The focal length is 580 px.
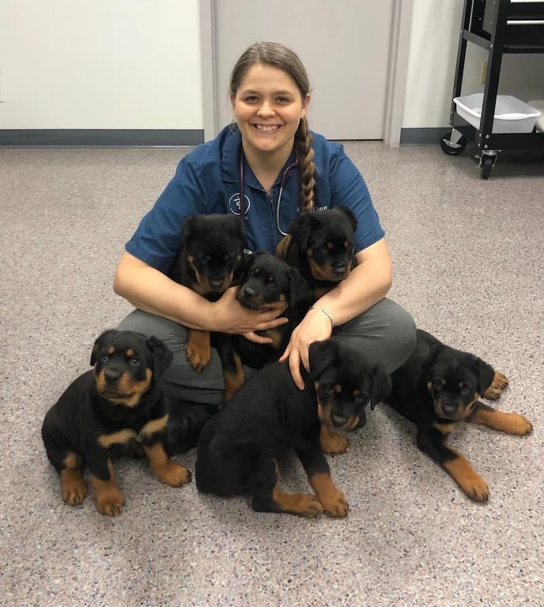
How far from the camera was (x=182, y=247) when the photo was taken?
151 centimetres

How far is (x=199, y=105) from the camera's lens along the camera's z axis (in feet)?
12.7

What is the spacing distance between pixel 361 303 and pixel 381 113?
2895 mm

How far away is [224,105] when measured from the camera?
3939 millimetres

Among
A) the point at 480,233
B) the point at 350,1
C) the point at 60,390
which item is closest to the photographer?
the point at 60,390

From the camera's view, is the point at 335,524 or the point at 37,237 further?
the point at 37,237

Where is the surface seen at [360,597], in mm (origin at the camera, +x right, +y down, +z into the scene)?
(178, 592, 1176)

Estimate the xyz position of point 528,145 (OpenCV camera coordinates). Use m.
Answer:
(1.46, -0.89, 3.31)

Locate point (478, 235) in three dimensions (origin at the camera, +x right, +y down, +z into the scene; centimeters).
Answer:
(98, -32, 276)

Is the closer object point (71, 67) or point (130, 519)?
point (130, 519)

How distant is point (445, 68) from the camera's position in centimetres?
379

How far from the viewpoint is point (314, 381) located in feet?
4.25

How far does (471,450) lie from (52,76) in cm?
352

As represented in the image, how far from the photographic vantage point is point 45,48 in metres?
3.72

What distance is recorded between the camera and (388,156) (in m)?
3.81

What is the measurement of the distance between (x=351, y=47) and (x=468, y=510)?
3.28 metres

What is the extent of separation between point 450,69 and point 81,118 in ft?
8.10

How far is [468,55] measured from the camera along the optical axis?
373cm

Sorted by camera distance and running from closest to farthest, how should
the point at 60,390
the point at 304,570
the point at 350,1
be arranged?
the point at 304,570
the point at 60,390
the point at 350,1

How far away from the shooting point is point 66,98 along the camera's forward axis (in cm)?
385

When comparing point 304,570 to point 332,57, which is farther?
point 332,57

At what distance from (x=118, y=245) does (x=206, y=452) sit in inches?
61.9

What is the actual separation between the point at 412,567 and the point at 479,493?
0.27 m
